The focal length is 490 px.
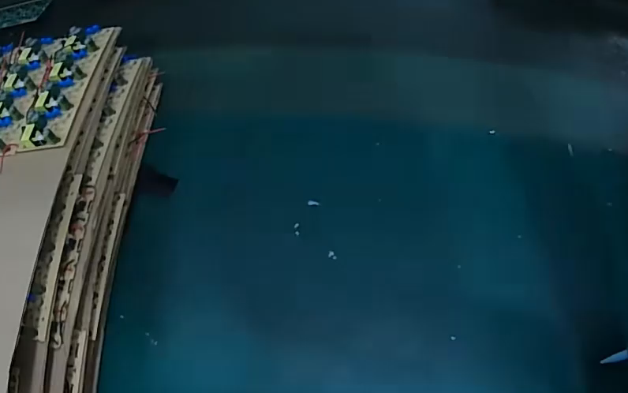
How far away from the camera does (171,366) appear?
0.402 metres

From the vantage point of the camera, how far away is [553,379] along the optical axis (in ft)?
1.169

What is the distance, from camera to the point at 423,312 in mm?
395

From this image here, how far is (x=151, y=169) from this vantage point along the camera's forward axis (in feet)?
1.593

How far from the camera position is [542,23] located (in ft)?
1.789

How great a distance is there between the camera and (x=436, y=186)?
44.2 centimetres

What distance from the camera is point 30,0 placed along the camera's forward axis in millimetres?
665

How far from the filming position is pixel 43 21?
638 mm

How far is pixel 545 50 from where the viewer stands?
521 millimetres

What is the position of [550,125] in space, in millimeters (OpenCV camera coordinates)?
(244, -84, 464)
